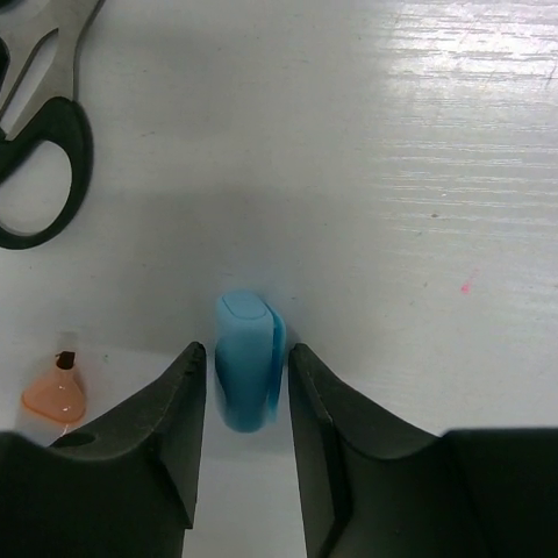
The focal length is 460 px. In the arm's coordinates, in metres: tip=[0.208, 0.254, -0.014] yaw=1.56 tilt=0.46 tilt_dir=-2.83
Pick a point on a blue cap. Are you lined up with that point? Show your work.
Blue cap: pixel (248, 378)
Spot straight below the gripper: (247, 354)
Error right in the image ~ 0.003 m
Error up in the image ~ 0.001 m
Image right, in the arm's axes = (cos(yaw), sin(yaw)) = (cos(1.56), sin(1.56)) = (0.011, 1.000)
Image up, in the arm's axes = (-sin(yaw), cos(yaw)) = (-1.000, 0.011)
Move = error right * image right + error up * image up = 0.003 * (0.011, 1.000) + 0.001 * (-1.000, 0.011) = (-0.001, 0.003) m
Target = tip + move = (0.208, 0.254) + (-0.001, 0.003) = (0.207, 0.257) m
Length of the move = sqrt((-0.001)**2 + 0.003**2) = 0.003 m
Lined up (within 0.02 m)? 0.003 < 0.02, so yes
